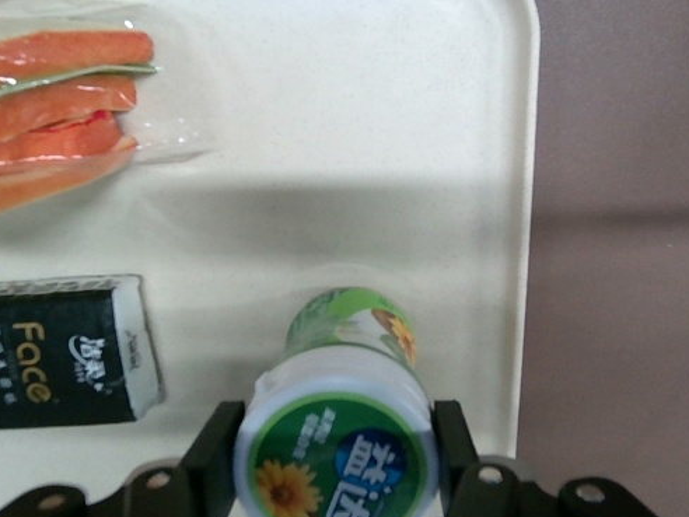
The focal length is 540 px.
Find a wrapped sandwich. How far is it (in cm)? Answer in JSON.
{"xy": [35, 118], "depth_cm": 16.3}
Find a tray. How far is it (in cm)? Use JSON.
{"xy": [387, 80], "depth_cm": 20.0}
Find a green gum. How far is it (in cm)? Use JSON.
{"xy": [339, 437], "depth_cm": 13.0}
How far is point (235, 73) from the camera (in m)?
0.201
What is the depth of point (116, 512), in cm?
9.9
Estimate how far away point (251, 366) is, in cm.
22.6
